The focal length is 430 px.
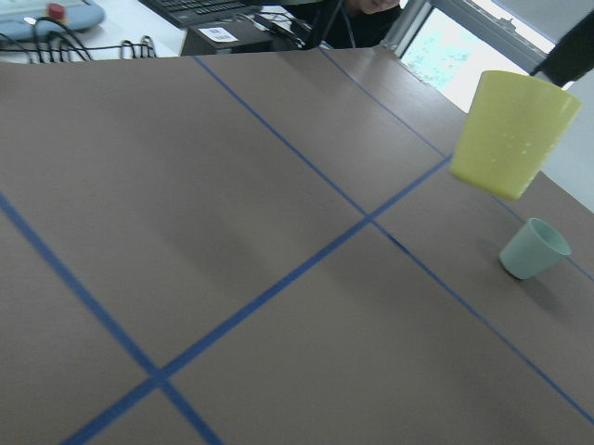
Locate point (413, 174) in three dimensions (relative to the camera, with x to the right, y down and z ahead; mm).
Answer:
(217, -92, 803)

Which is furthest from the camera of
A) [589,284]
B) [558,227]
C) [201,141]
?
[558,227]

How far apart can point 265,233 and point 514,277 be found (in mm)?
456

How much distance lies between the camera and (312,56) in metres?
0.97

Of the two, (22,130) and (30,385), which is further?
(22,130)

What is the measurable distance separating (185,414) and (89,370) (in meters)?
0.08

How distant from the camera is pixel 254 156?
23.94 inches

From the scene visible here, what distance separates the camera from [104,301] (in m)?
0.36

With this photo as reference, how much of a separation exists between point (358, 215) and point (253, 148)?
0.591 ft

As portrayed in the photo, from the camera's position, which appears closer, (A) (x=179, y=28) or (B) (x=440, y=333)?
(B) (x=440, y=333)

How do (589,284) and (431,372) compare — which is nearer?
(431,372)

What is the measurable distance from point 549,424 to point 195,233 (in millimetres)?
477

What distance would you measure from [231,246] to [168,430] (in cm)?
20.2

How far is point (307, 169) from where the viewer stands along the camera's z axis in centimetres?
64.8

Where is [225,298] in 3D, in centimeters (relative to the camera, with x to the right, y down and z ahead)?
(-7.0, 7.3, 42.2)

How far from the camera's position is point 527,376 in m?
0.56

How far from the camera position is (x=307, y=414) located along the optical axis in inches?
14.95

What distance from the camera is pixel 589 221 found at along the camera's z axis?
1092mm

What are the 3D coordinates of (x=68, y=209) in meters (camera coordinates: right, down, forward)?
(-0.216, -0.014, 0.407)

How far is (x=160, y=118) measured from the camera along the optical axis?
0.56m

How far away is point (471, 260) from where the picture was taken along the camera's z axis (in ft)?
2.27

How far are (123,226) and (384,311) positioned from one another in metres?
0.31

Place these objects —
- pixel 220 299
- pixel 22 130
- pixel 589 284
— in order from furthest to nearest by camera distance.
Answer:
pixel 589 284 > pixel 22 130 > pixel 220 299
